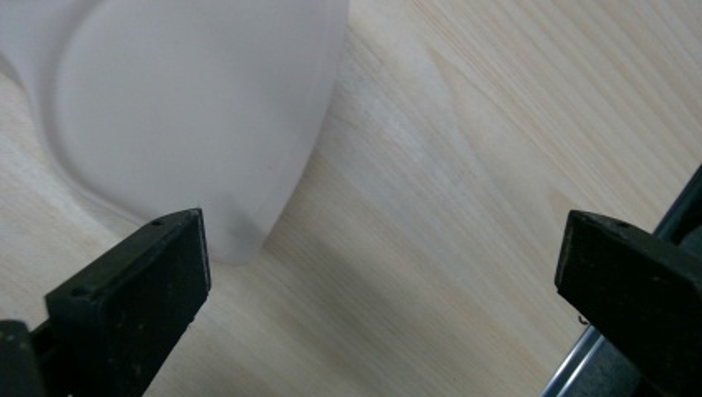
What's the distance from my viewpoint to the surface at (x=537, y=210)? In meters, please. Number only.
0.173
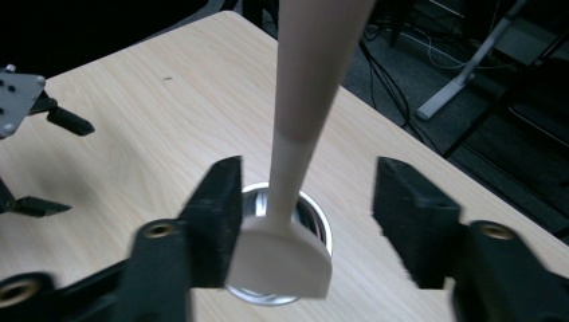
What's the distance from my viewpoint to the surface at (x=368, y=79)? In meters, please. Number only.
1.475
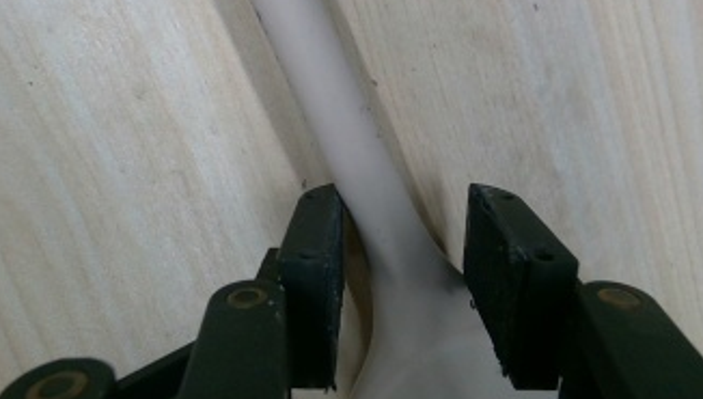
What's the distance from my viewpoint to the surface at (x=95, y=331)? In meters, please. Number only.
0.114
